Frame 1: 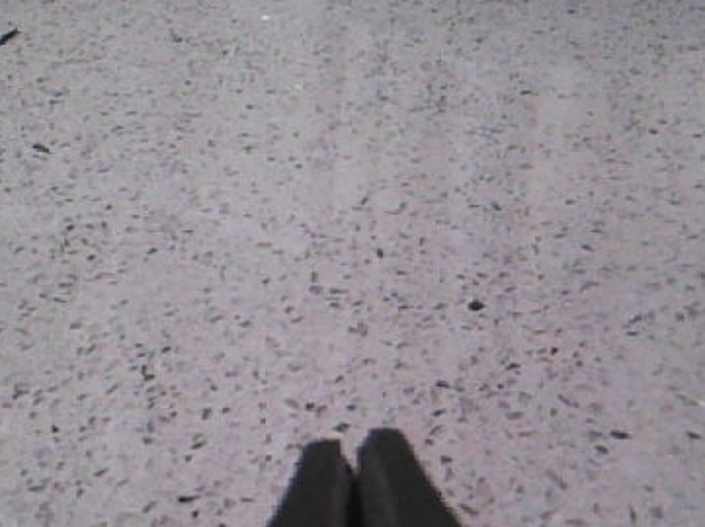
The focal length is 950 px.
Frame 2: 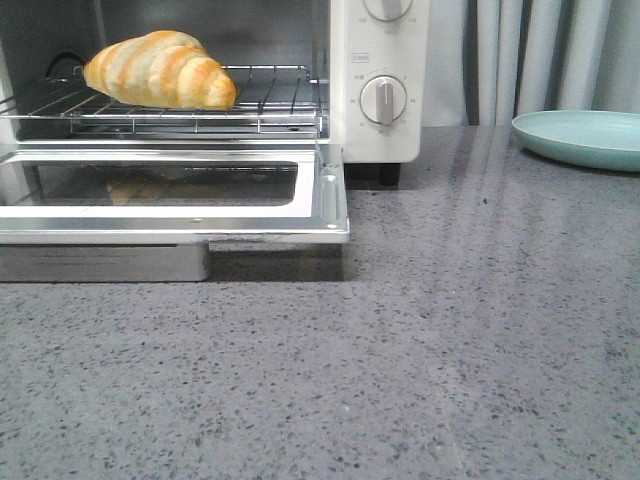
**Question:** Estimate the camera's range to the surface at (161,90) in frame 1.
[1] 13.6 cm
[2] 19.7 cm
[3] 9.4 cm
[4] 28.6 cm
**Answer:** [4]

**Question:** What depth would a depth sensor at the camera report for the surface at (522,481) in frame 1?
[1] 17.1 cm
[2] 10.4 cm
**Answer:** [1]

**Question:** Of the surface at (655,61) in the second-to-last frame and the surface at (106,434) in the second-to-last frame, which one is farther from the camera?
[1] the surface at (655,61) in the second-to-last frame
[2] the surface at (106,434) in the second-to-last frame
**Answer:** [1]

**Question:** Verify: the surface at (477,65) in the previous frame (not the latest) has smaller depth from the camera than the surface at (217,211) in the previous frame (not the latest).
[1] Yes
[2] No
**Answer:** [2]

